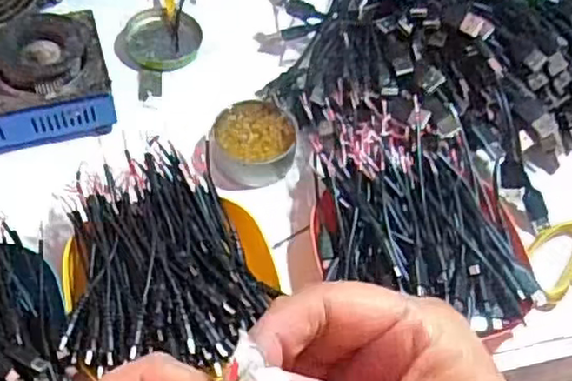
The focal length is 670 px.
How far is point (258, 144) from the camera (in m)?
0.503
